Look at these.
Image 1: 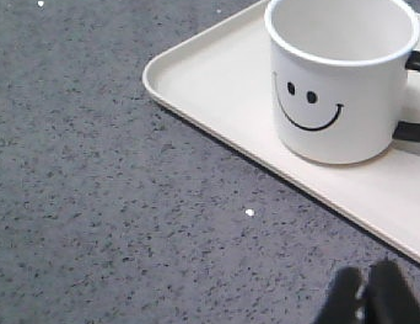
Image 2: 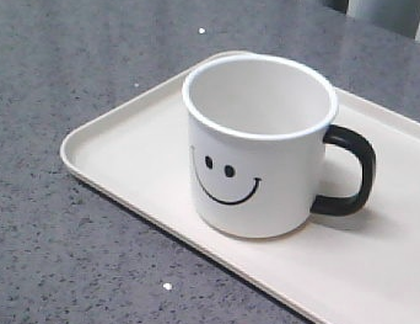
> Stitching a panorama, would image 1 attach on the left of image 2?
yes
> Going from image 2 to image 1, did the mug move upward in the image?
yes
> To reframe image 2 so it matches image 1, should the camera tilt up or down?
down
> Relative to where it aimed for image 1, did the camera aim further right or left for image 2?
right
